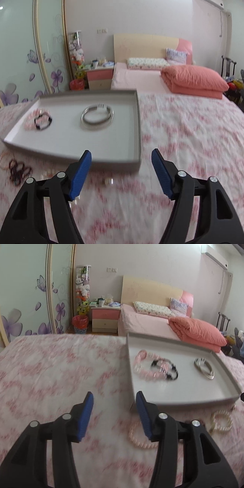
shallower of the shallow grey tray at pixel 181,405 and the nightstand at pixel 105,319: The shallow grey tray.
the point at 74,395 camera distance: 6.9 inches.
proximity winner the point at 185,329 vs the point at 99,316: The point at 185,329.
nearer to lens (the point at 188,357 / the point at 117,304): The point at 188,357.
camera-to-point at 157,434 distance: 2.5 inches.
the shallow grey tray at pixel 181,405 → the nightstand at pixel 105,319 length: 72.6 inches.
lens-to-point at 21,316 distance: 24.3 inches.
